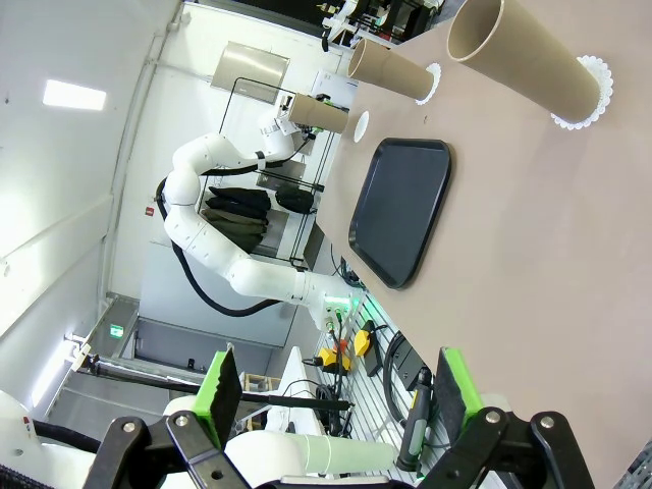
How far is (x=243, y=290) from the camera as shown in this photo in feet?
3.42

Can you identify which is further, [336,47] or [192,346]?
[192,346]

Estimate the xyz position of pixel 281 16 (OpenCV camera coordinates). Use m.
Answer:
(-0.542, -2.855, 3.771)

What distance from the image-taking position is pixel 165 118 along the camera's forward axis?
3776 millimetres

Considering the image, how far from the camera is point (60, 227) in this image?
98.29 inches

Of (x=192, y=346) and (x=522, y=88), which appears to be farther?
(x=192, y=346)

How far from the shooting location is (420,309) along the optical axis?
54.7 cm

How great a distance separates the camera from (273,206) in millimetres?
4376

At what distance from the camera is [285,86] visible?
3.96m

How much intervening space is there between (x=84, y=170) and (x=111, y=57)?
1.05 meters

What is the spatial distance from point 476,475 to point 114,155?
4.20 m

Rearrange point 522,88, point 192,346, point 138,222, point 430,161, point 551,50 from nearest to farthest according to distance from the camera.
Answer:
point 551,50 < point 522,88 < point 430,161 < point 138,222 < point 192,346

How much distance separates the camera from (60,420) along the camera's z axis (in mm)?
2261

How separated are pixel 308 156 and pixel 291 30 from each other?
1573 millimetres

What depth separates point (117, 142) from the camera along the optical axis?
11.122 ft

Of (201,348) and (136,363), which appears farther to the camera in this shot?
(201,348)

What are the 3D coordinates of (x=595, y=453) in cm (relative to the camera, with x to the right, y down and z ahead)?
(22.7, 16.8, 21.9)

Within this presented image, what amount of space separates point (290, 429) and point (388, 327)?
0.61m

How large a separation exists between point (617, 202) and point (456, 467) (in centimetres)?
31.5

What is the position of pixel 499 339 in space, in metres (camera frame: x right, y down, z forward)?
(0.193, 0.095, 0.376)

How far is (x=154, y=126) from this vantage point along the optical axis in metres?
3.77

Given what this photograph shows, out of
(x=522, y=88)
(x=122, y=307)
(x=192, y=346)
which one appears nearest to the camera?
(x=522, y=88)

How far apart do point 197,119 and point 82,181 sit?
156.9cm
